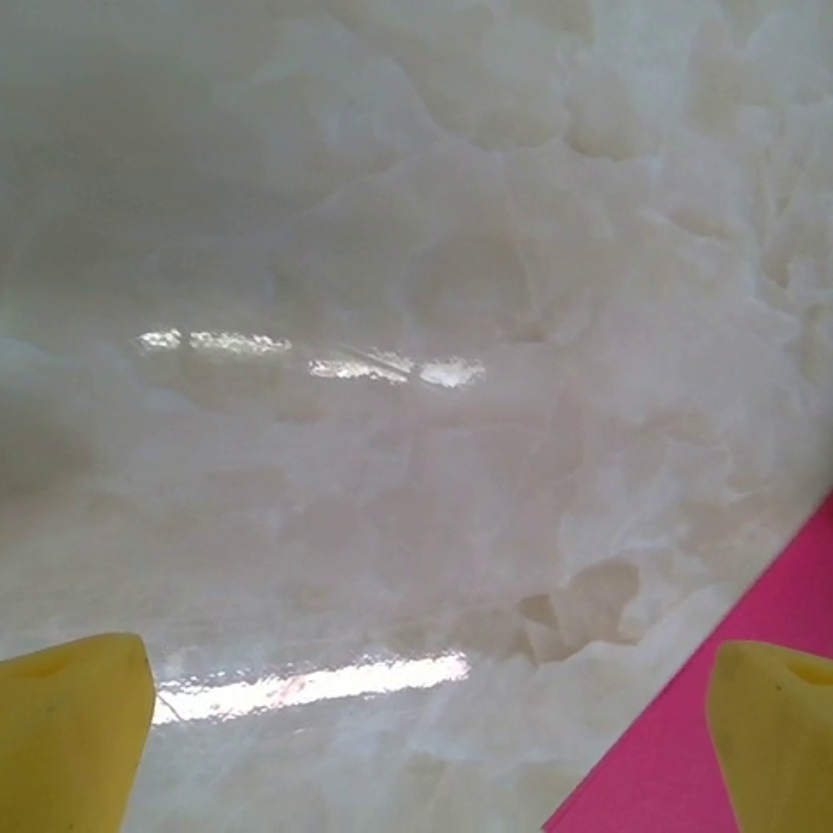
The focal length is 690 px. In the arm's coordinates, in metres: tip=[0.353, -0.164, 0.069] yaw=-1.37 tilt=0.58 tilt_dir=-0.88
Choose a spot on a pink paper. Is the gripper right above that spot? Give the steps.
Pink paper: pixel (813, 603)
Spot straight below the gripper: (297, 543)
Gap right in the image ≈ 0.177 m
Gap up in the image ≈ -0.052 m
Image right, in the arm's axes = (cos(yaw), sin(yaw)) = (cos(-1.37), sin(-1.37)) = (0.199, -0.980)
Image up, in the arm's axes = (-sin(yaw), cos(yaw)) = (0.980, 0.199)
Move = gap right × image right + gap up × image up = 0.177 × (0.199, -0.980) + (-0.052) × (0.980, 0.199) = (-0.016, -0.184) m
Goal = tip + move = (0.353, -0.164) + (-0.016, -0.184) = (0.337, -0.348) m
Distance to move = √((-0.016)² + (-0.184)²) = 0.185 m
Lined up (within 0.02 m)? 0.185 ≥ 0.02, so no
